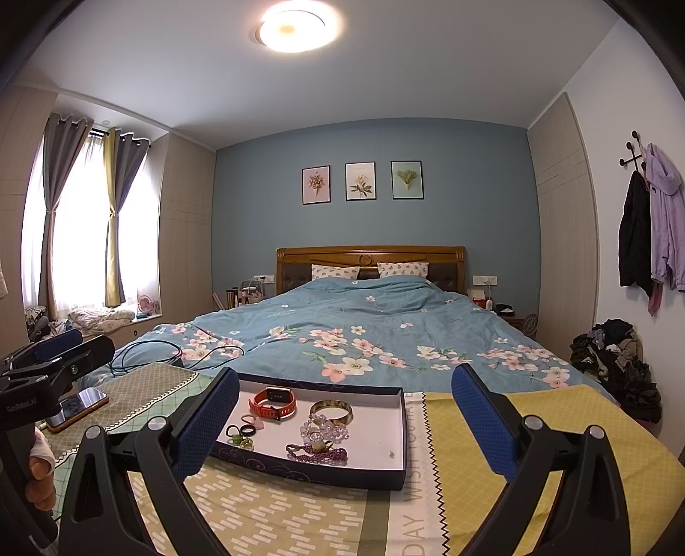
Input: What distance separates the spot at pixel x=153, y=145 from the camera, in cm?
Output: 194.7 cm.
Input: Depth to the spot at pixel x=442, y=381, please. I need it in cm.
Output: 60.8 cm.
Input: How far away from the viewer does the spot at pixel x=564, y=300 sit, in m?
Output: 1.650 m.
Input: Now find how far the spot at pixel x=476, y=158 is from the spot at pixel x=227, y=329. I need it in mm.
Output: 2579 mm.
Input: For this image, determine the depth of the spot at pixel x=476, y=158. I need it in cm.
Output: 209.6 cm.
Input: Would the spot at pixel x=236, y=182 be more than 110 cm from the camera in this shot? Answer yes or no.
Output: Yes.
